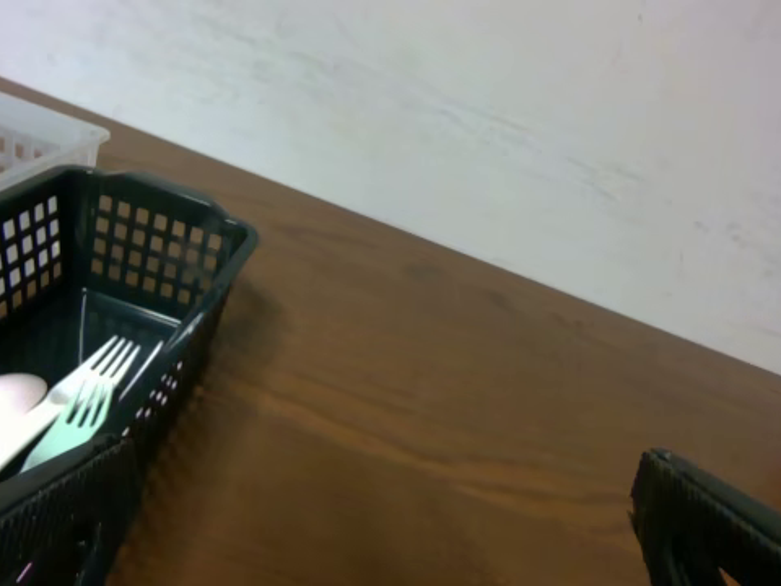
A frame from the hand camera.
Query: would 50 centimeters of forward travel leave the gripper short of the black basket at (x=90, y=258)
(yes/no)
Result: no
Query: Is the black basket at (x=90, y=258) positioned to the left or right of the gripper in this frame?
Result: left
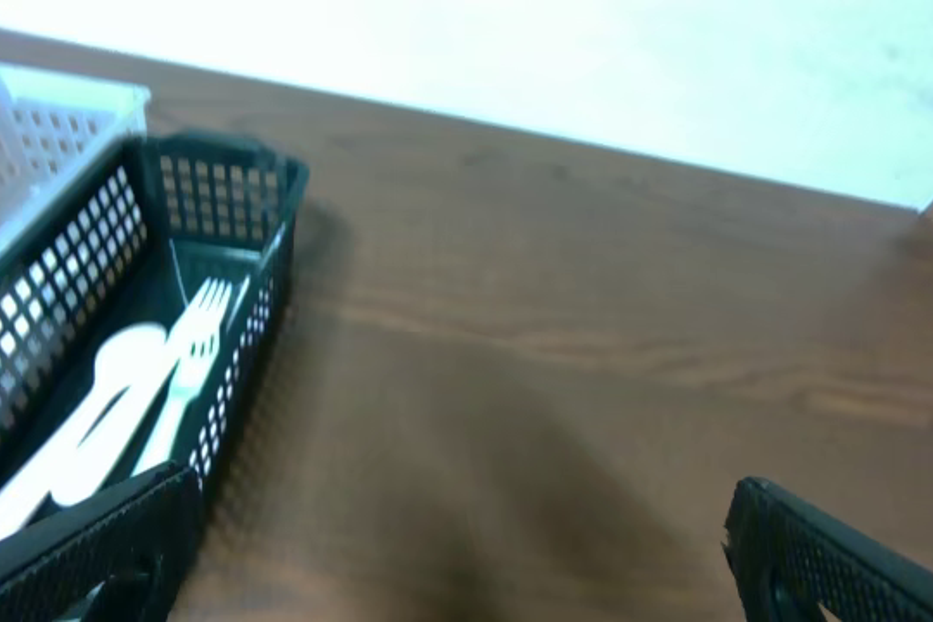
Query: would 20 centimeters of forward travel leave the gripper short of the black basket at (x=175, y=216)
(yes/no)
Result: yes
Query: Is the black basket at (x=175, y=216) positioned to the left or right of the gripper in this frame?
Result: left
